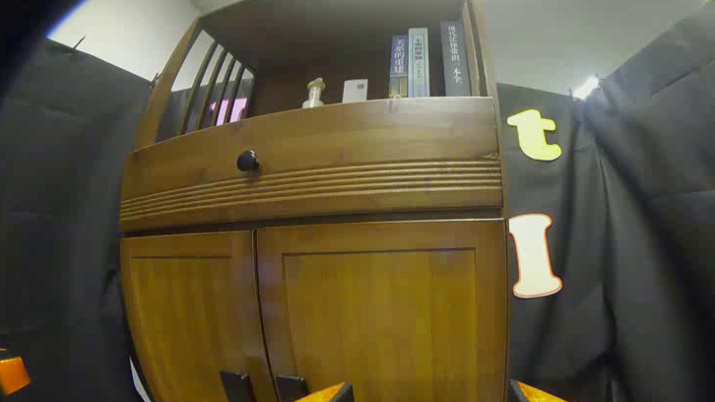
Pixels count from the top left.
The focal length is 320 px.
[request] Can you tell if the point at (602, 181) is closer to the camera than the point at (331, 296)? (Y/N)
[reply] N.
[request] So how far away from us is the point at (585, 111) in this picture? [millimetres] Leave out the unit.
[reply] 970
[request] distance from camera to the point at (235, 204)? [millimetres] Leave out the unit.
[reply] 364
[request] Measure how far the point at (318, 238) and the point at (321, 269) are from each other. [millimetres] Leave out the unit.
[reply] 36
